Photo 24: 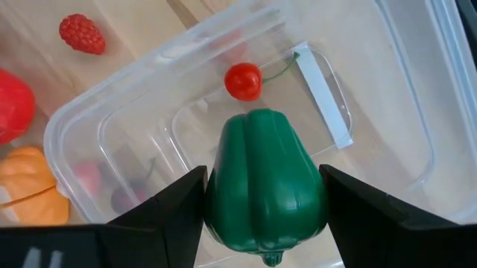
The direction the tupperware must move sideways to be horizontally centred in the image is left.
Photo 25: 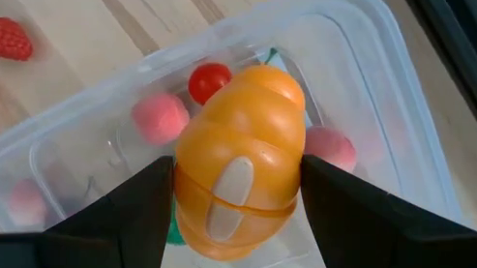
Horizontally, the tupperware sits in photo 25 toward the left.
